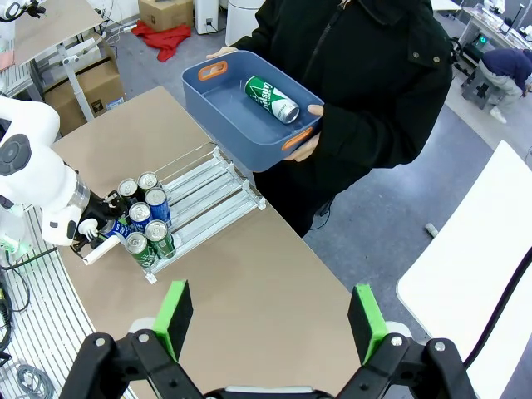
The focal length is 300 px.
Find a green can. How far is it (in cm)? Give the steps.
Position in the image: (268, 96)
Edges: (265, 108), (279, 90)
Span in the image = √((279 - 265)² + (108 - 90)²) = 23 px
Actual span ≈ 5.1 cm
Distance from the camera = focal length × actual span / span in the image = 300 × 5.1 / 23 = 66.5 cm
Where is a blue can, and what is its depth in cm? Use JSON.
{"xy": [155, 195], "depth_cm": 67.8}
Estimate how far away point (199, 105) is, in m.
0.596
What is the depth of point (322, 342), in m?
0.681
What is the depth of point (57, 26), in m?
1.319
